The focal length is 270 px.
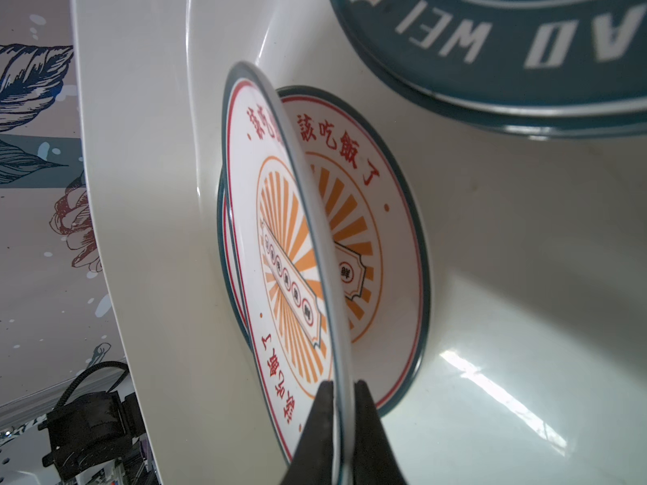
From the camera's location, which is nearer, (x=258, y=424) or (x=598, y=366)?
(x=598, y=366)

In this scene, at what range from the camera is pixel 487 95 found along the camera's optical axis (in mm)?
66

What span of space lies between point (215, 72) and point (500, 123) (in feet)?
0.570

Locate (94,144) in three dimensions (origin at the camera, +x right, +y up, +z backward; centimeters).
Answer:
(-14.6, 5.9, -18.6)

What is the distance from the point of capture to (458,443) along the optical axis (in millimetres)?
120

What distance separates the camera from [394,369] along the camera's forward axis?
0.132 meters

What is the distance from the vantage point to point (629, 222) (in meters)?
0.069

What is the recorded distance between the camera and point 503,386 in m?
0.102

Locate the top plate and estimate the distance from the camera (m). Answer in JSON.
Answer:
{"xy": [250, 235], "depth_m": 0.191}

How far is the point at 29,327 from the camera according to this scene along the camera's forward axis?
0.608 meters

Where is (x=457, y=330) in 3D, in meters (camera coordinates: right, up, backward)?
(0.057, -0.035, -0.112)

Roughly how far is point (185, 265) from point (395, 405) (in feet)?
0.655

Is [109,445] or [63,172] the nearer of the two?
[109,445]

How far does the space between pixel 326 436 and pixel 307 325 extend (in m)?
0.070

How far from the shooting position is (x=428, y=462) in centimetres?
13.4

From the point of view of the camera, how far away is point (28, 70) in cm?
43.8

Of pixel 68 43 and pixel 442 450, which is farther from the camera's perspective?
pixel 68 43

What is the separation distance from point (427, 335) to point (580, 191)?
0.252 feet
